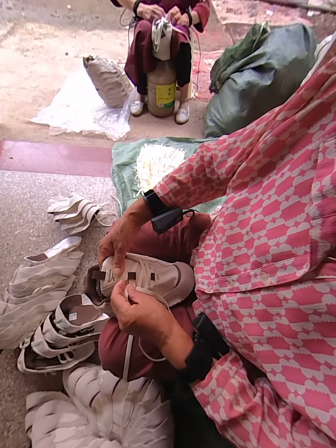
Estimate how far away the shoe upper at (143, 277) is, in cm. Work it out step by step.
Opposite edges: (84, 291), (193, 272)
True size ≈ 24.7 cm
Apparent size = sqrt((193 - 84)^2 + (291 - 272)^2) = 111 px
Focal length ≈ 190 px
Distance from the camera = focal length * true size / apparent size = 190 * 24.7 / 111 = 42.3 cm
